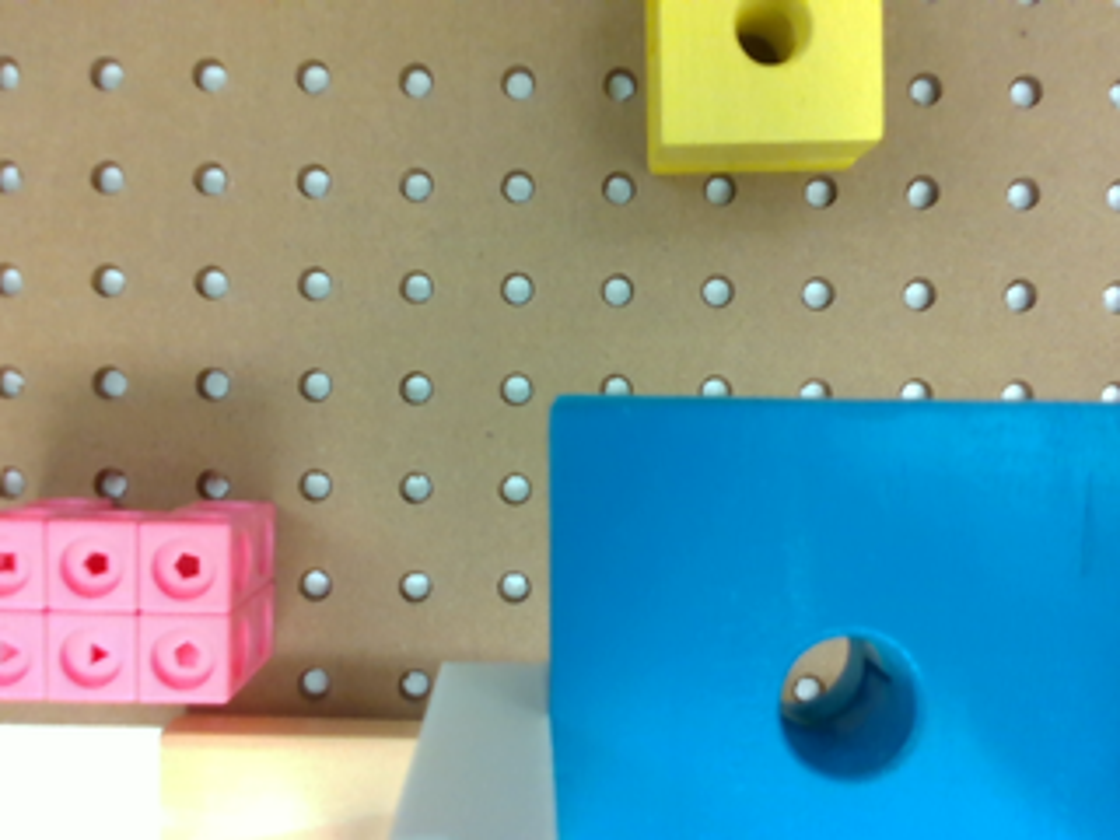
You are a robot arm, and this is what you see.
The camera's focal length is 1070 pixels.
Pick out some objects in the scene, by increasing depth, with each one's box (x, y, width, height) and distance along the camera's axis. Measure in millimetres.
- pink cube: [0, 511, 46, 98]; 232 mm
- pink cube: [0, 612, 46, 88]; 233 mm
- pink cube: [46, 612, 90, 92]; 235 mm
- pink cube: [46, 511, 98, 101]; 236 mm
- yellow block: [648, 0, 234, 175]; 237 mm
- pink cube: [140, 584, 133, 120]; 238 mm
- pink cube: [140, 508, 130, 104]; 238 mm
- pink cube: [175, 500, 101, 92]; 259 mm

